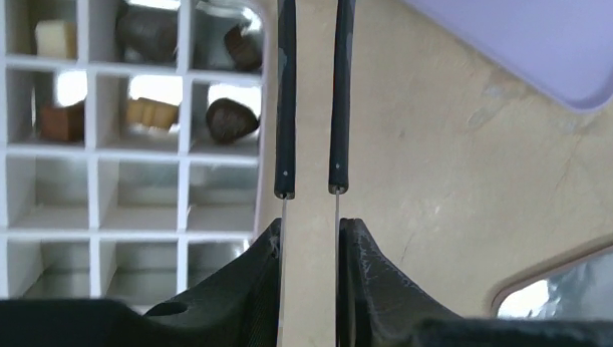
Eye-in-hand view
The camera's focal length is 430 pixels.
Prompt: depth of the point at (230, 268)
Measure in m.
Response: Maybe 0.101 m.

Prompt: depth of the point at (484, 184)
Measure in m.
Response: Maybe 0.332 m.

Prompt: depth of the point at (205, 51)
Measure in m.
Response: Maybe 0.276 m.

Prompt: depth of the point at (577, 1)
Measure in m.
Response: Maybe 0.303 m.

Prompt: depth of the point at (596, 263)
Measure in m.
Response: Maybe 0.356 m.

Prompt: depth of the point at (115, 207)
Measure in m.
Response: Maybe 0.286 m.

